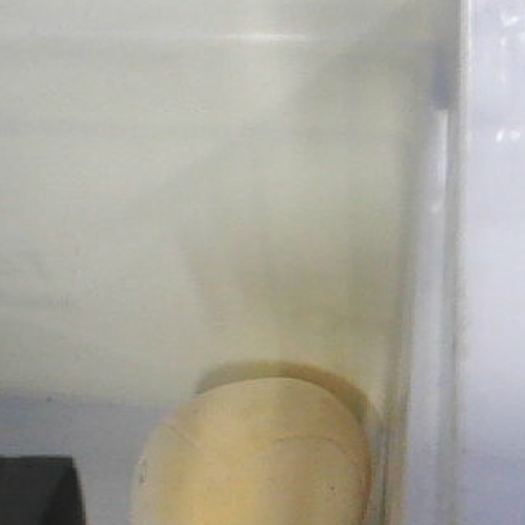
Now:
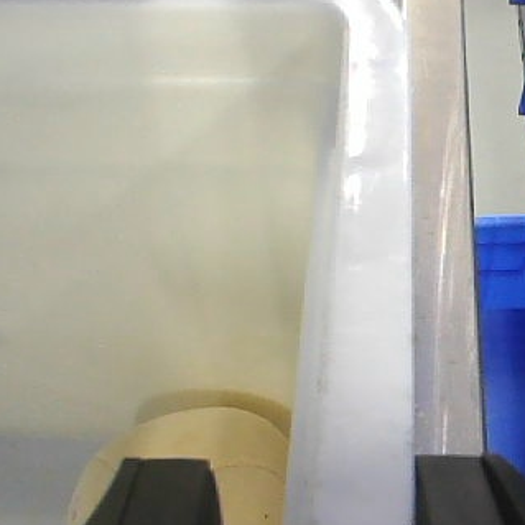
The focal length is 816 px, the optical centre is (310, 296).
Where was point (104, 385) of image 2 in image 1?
[163, 353]
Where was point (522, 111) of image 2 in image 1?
out of view
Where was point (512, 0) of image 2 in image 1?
out of view
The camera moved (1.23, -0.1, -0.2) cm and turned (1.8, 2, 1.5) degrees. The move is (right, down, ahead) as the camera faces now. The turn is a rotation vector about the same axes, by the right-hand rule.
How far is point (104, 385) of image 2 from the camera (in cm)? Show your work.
In image 1: (163, 353)
Lens distortion: small
With the camera's turn undone = (163, 353) rotated by (-1.8, -2, -1.5) degrees = (135, 384)
Shift in x = 135 - 104 = 31 px
Pixels from centre = 135 - 310 = -175 px
Depth = (focal length * move right - pixels from centre * move ahead) / shift = (816 * 1.23 - (-175) * (-0.2)) / 31 = (1003.68 - 35) / 31 = 968.68 / 31 = 31.2 cm
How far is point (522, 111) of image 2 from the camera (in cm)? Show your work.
In image 1: out of view, so can't triangulate
Depth by eye ≈ 48.1 cm
